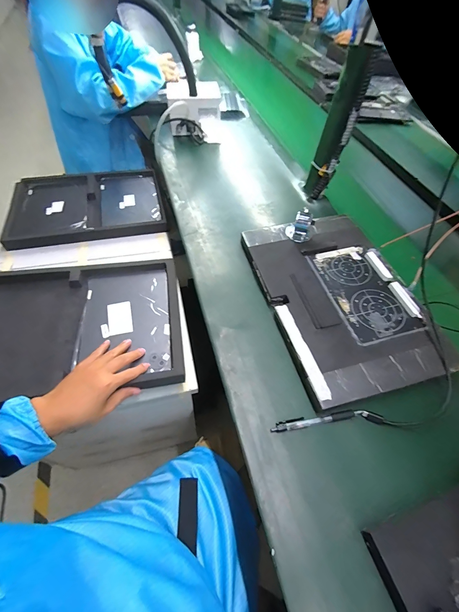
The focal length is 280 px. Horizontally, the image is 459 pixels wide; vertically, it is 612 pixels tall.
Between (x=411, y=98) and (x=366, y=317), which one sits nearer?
(x=366, y=317)

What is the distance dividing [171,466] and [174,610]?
233 mm

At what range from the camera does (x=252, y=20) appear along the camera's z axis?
6.302 feet

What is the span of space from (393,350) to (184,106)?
0.844 metres

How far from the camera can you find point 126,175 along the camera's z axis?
0.909 metres

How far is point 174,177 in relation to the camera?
75.6 cm

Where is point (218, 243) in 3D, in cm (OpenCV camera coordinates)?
(-2.4, -13.6, 60.3)

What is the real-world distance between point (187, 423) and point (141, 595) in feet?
1.637

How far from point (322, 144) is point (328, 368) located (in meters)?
0.504

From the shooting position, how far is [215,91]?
2.751ft

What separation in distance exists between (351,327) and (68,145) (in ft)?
3.889

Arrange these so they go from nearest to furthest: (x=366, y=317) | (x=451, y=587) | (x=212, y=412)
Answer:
(x=451, y=587), (x=366, y=317), (x=212, y=412)

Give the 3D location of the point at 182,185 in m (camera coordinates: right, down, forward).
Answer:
(-0.125, -0.323, 0.734)

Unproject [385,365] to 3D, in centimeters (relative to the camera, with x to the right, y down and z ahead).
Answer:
(24.4, 9.2, 42.9)

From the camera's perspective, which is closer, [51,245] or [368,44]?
[368,44]

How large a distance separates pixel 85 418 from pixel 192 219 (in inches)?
18.13

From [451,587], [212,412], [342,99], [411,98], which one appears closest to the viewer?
[451,587]

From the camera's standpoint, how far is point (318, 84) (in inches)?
45.16

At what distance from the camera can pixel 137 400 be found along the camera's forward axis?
1.703 feet

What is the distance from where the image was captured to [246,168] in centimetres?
78.4

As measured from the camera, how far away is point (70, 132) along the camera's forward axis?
0.991 metres

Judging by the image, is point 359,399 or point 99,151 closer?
point 359,399

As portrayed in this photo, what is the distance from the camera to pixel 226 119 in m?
0.947
